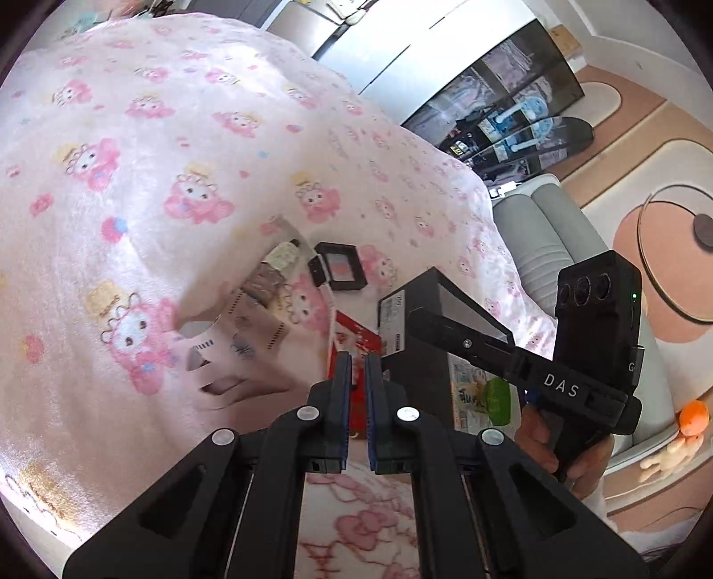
**Question:** please estimate depth for the grey sofa
**Answer:** 46.7 in

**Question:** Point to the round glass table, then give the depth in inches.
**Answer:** not in this picture

**Question:** How far back from the lens is the surface at (182, 321)?
**Answer:** 8.3 in

**Question:** Please report the distance between the lens and the black square frame case.
**Answer:** 16.1 in

